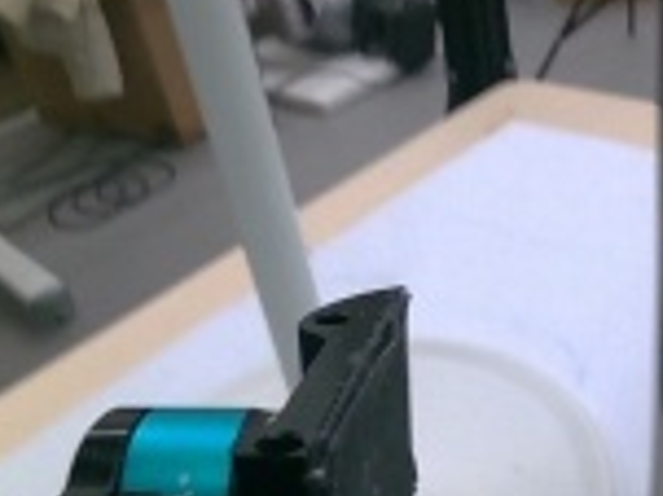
[request] Checking: how far is the spot at pixel (502, 138) from my camera right now? Roughly is fine.
[reply] 65 cm
[request] Which would the camera see as farther away: the spot at pixel (608, 340) or the spot at pixel (371, 76)?
[reply] The spot at pixel (371, 76)
[request] What depth does the camera see the spot at pixel (322, 164) at? Roughly is fine.
[reply] 215 cm
